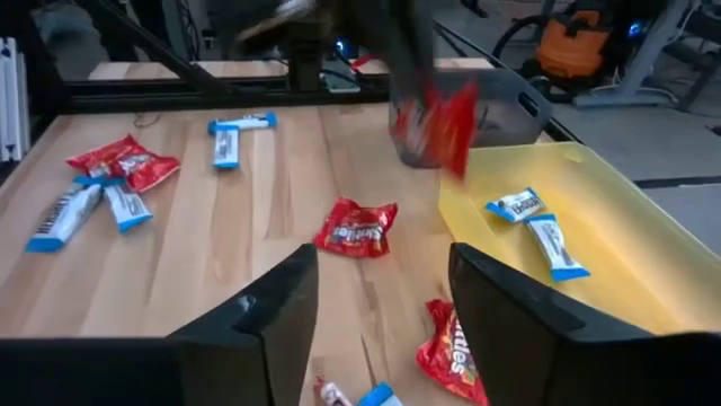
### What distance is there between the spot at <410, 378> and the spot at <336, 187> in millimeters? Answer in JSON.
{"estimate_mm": 232}

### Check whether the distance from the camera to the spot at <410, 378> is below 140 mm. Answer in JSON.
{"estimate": false}

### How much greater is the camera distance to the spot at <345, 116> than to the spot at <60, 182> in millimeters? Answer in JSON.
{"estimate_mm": 154}

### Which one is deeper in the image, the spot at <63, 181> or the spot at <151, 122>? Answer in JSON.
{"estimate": "spot at <151, 122>"}

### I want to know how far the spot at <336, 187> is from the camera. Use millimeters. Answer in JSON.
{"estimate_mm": 443}

